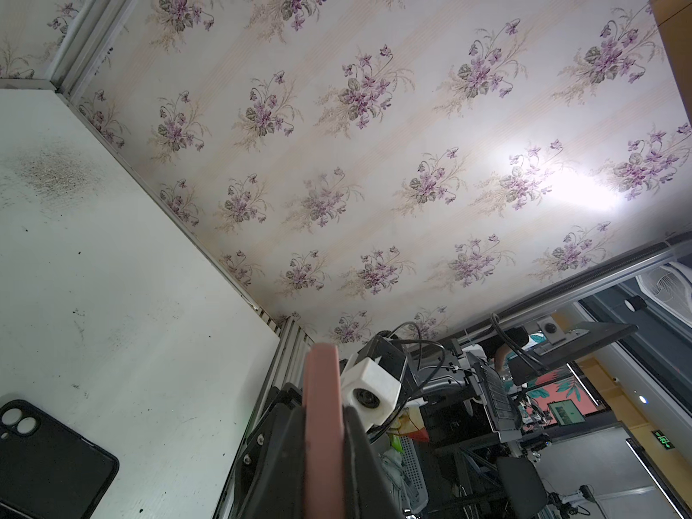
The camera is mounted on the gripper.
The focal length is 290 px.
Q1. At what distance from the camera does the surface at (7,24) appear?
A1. 43.6 cm.

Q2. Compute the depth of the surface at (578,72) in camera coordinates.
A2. 56.8 cm.

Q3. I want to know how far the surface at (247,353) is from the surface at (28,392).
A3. 36.4 cm.

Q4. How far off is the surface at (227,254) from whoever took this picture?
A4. 77.9 cm.

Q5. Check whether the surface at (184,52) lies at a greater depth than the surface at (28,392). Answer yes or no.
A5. Yes.

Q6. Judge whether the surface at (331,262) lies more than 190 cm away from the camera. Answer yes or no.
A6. No.

